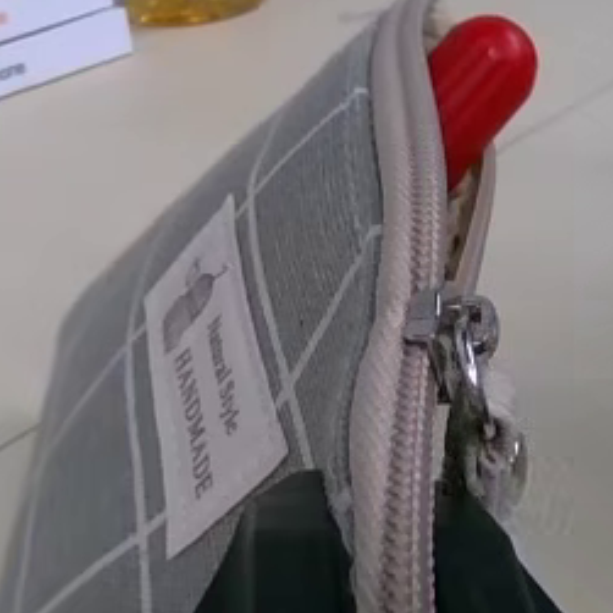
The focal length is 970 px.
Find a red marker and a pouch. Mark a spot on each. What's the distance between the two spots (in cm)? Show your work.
Red marker: pixel (479, 79), depth ≈ 12.9 cm
Pouch: pixel (216, 394), depth ≈ 13.2 cm
Difference in the image plane ≈ 5.5 cm
Depth difference = 13.2 − 12.9 = 0.3 cm
Distance = √(difference in the image plane² + depth difference²) = √(5.5² + 0.3²) = 5.5 cm
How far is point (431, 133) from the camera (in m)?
0.116
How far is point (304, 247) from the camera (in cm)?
12.8
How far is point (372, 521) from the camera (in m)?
0.073
